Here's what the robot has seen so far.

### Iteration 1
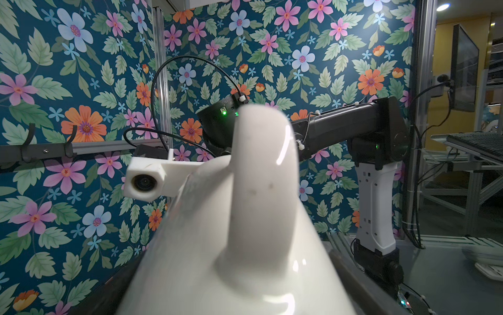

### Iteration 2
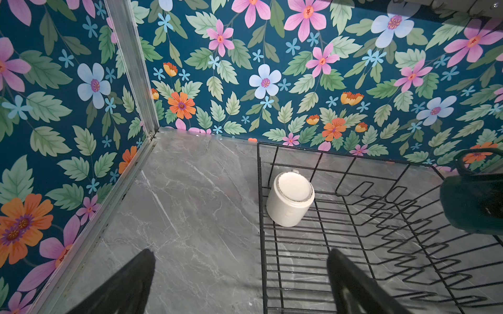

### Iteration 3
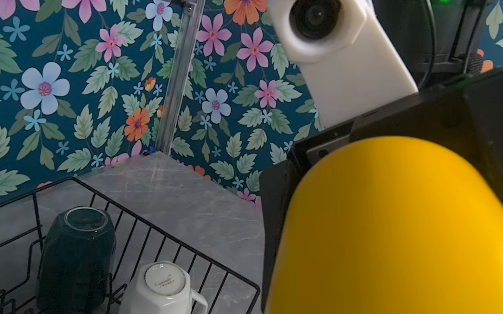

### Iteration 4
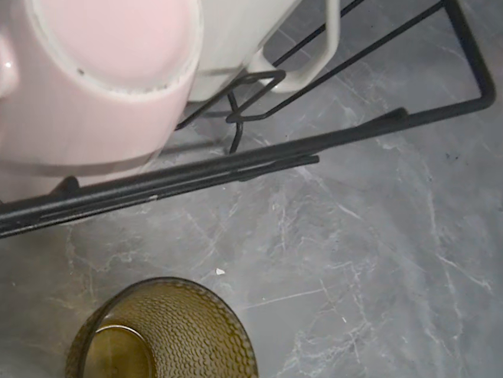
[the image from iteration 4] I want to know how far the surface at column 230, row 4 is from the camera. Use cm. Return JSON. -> {"value_cm": 18.6}
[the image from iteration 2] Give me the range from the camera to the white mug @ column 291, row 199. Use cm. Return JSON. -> {"value_cm": 33.5}
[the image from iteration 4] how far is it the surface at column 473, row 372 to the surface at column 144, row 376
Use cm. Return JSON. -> {"value_cm": 27.6}
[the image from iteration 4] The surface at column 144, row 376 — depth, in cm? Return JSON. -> {"value_cm": 18.2}
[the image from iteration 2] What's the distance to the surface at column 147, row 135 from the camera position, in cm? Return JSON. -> {"value_cm": 56.3}
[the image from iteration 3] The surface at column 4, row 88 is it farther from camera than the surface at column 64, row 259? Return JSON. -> {"value": true}
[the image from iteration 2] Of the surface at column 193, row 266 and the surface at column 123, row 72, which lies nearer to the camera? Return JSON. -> {"value": "surface at column 193, row 266"}
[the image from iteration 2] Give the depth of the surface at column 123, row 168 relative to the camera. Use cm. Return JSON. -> {"value_cm": 49.3}
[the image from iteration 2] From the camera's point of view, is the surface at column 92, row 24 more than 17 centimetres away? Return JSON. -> {"value": true}
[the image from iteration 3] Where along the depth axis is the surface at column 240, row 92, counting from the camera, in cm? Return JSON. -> {"value_cm": 84.1}
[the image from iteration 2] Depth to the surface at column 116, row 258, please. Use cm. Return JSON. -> {"value_cm": 31.9}
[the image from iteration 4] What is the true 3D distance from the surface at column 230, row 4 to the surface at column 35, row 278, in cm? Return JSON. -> {"value_cm": 15.1}
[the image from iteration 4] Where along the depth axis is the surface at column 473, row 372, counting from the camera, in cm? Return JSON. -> {"value_cm": 35.2}
